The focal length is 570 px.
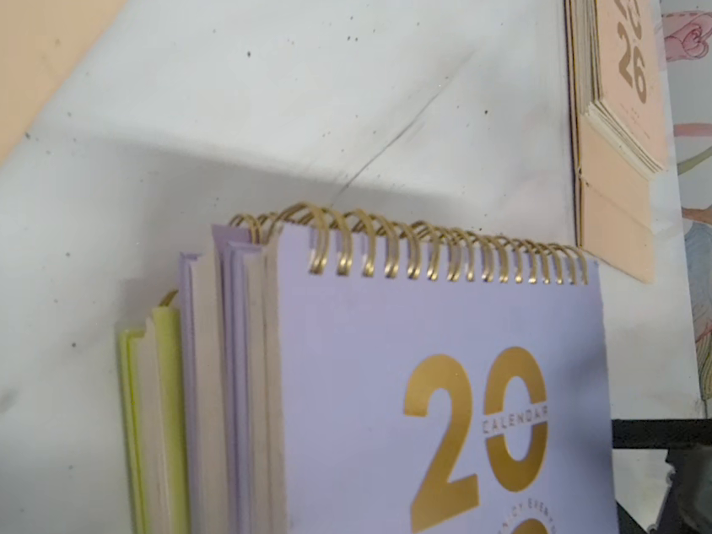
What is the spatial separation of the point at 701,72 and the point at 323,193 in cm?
62.9

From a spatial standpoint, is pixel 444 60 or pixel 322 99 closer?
pixel 322 99

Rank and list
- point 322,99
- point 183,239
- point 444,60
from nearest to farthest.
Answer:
point 183,239
point 322,99
point 444,60

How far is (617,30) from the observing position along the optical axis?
430mm

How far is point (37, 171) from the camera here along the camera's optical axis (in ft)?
0.348

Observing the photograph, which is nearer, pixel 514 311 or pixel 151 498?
pixel 151 498

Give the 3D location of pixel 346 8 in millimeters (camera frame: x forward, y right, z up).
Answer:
(207, -6, 80)

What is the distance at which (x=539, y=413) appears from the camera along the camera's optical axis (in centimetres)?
17.0

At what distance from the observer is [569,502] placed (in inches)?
7.00

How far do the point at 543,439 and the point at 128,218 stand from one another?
0.411 ft

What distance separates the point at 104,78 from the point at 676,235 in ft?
1.903

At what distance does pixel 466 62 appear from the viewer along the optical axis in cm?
28.1

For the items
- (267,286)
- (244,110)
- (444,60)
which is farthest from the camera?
(444,60)

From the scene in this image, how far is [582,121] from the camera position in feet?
1.286

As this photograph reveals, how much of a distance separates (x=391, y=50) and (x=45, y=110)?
144 millimetres

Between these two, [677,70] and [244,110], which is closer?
[244,110]

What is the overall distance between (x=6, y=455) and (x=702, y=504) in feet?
0.530

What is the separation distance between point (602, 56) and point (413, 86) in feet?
0.664

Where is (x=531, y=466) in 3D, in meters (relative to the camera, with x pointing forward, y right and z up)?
(0.163, 0.045, -0.051)

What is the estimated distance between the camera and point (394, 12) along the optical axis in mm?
234

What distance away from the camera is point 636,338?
45.6cm

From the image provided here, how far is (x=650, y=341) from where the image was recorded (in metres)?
0.487

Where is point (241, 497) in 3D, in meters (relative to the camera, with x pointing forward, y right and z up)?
(0.097, -0.020, -0.039)
